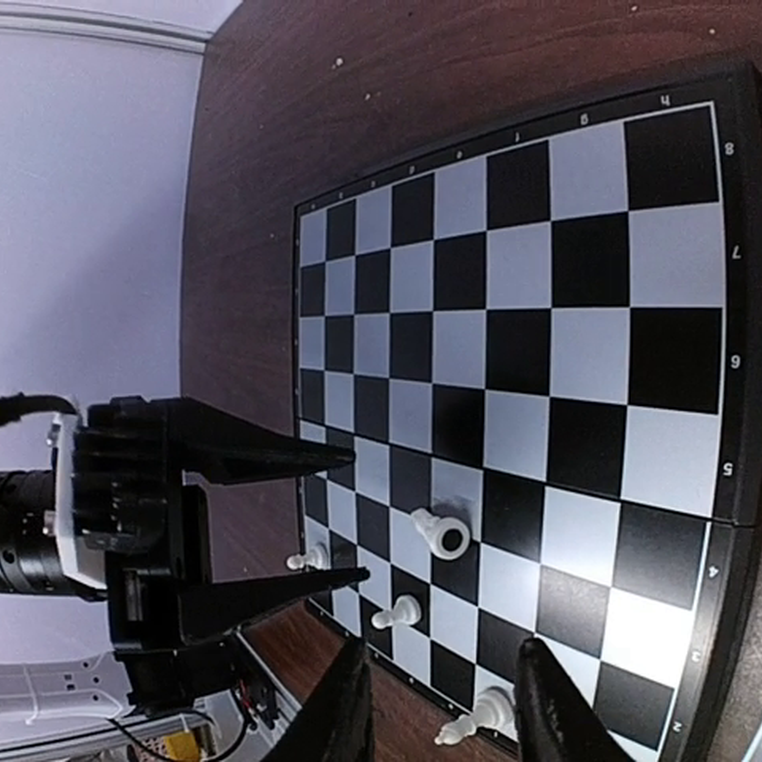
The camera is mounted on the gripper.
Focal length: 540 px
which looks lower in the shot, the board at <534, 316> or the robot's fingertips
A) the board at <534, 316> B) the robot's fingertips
B
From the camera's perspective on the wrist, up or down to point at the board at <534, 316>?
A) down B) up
B
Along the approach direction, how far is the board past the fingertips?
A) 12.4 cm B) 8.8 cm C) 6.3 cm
A
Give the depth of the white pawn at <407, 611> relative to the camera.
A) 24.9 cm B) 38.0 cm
A
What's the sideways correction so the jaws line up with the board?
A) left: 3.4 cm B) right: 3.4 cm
B
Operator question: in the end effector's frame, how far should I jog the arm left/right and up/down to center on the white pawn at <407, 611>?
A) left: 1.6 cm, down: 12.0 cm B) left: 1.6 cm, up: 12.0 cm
A
